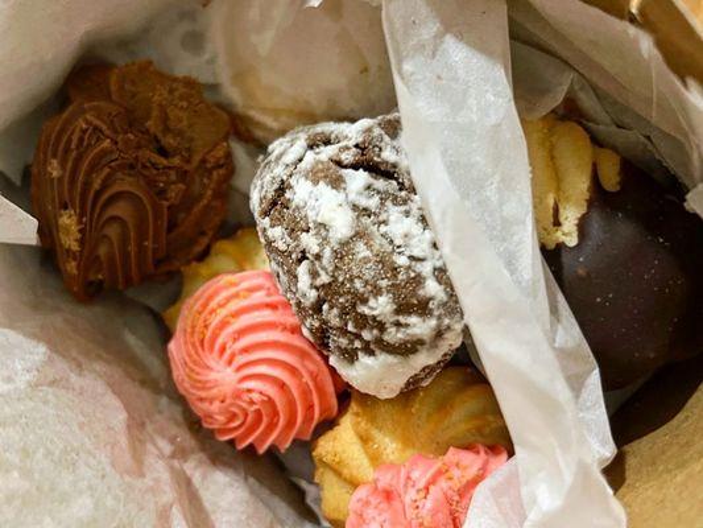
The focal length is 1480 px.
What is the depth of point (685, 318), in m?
0.305
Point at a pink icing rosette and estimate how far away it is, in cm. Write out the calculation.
Position in the image: (249, 363)
Edges: (201, 288), (300, 438)
Size in pixels = √((300 − 201)² + (438 − 288)²) = 180 px
Actual size ≈ 3.9 cm
Depth = focal length × actual size ÷ size in pixels = 1480 × 3.9 ÷ 180 = 32.1 cm
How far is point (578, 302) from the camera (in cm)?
30.1
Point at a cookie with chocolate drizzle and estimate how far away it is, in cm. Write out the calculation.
Position in the image: (129, 176)
Edges: (87, 297), (164, 75)
Size in pixels = √((164 − 87)² + (297 − 75)²) = 235 px
Actual size ≈ 5.2 cm
Depth = focal length × actual size ÷ size in pixels = 1480 × 5.2 ÷ 235 = 32.7 cm
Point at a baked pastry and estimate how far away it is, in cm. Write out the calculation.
Position in the image: (356, 252)
Edges: (306, 128), (412, 387)
Size in pixels = √((412 − 306)² + (387 − 128)²) = 280 px
Actual size ≈ 5.6 cm
Depth = focal length × actual size ÷ size in pixels = 1480 × 5.6 ÷ 280 = 29.6 cm
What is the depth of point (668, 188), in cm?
31.0
